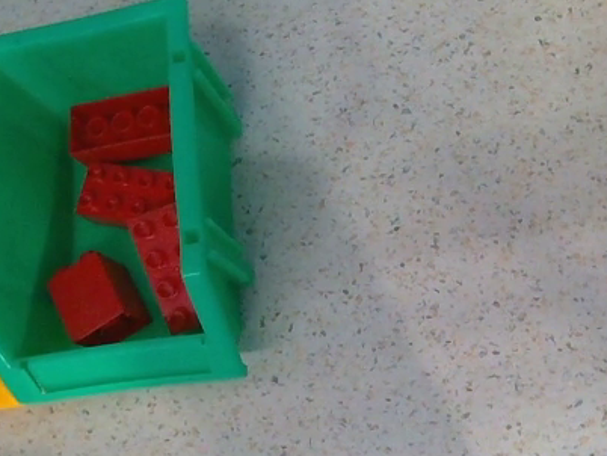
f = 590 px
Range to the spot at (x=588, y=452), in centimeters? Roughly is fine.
26
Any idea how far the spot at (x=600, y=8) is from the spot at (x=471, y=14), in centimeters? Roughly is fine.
7
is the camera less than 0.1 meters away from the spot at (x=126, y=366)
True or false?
false
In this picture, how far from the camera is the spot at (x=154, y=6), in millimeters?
301
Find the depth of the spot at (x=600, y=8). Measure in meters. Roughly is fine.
0.33
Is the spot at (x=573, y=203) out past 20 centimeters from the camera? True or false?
true
